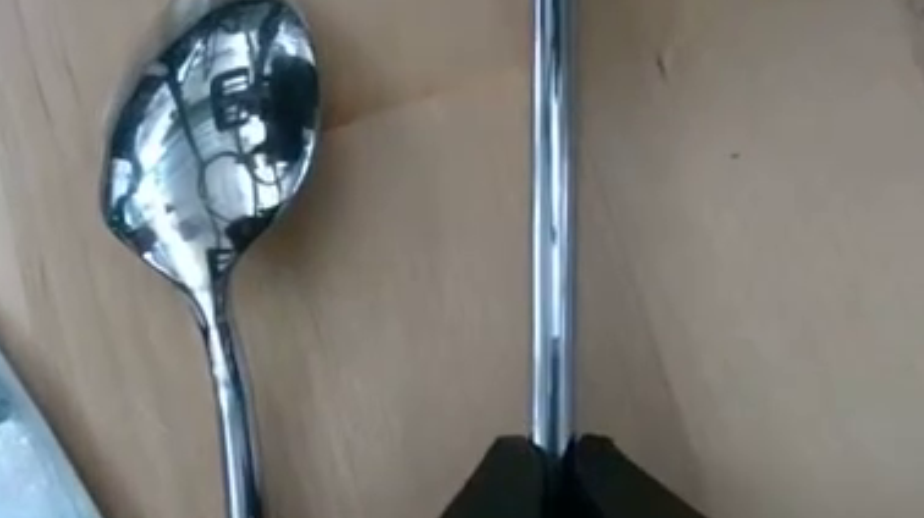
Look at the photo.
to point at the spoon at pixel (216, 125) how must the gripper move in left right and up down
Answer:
0.048 m left, 0.046 m up
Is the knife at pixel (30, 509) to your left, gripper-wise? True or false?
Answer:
true
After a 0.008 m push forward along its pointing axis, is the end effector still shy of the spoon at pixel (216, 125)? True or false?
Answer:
true
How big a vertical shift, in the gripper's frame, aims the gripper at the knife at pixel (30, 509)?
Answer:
0.007 m down
